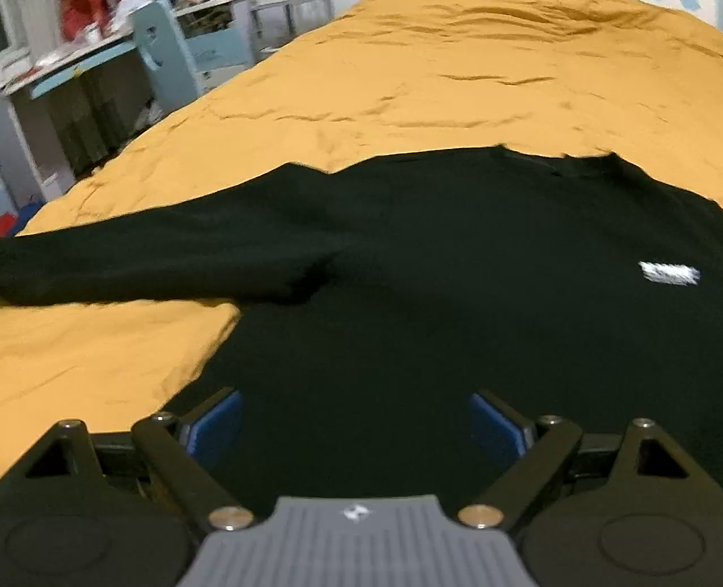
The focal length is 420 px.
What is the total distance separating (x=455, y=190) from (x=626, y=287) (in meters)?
0.21

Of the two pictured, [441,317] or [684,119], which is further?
[684,119]

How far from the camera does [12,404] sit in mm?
246

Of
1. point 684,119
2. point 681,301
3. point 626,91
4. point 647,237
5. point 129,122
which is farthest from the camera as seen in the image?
point 129,122

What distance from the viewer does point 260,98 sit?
2.498ft

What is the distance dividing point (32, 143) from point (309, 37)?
1.72 meters

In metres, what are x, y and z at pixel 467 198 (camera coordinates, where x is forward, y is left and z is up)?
(0.436, -0.112, 0.101)

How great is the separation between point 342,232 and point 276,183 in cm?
12.6

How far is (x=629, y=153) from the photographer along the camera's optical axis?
1.682ft

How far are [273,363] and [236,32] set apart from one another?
5.907 ft

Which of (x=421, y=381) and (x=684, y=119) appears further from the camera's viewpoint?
(x=684, y=119)

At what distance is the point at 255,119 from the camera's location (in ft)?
2.23

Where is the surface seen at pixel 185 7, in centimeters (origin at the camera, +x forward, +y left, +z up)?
(150.8, 80.0, 130.3)

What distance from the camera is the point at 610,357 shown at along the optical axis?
272mm

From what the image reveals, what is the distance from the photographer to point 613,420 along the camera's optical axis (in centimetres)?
23.3

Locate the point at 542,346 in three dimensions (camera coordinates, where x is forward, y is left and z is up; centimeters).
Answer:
(28.7, -12.9, -3.8)

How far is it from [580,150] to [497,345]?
38.6 centimetres

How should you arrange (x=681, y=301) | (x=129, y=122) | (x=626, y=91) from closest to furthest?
(x=681, y=301), (x=626, y=91), (x=129, y=122)

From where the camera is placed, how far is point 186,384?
0.28m

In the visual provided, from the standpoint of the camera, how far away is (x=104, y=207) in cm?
49.6

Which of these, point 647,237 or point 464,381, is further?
point 647,237

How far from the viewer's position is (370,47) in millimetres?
1040

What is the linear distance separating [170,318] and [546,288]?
12.37 inches
